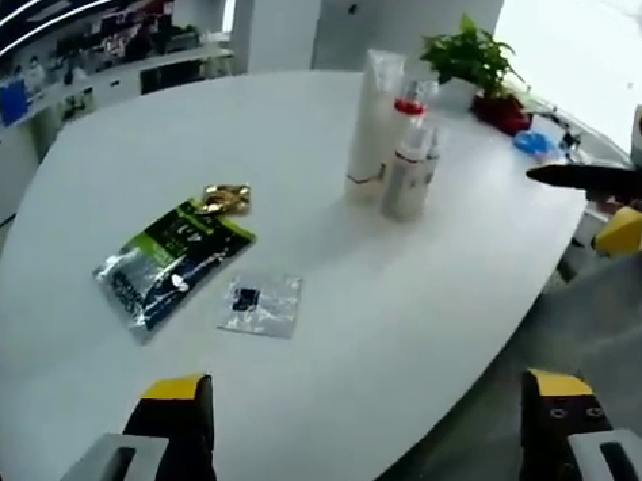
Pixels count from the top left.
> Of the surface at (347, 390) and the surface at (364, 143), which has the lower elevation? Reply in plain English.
The surface at (347, 390) is lower.
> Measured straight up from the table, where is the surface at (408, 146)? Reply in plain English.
Its height is 0.094 metres.
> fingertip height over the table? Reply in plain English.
The tips are 0.079 metres up.
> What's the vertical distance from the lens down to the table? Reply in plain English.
It's 0.201 metres up.
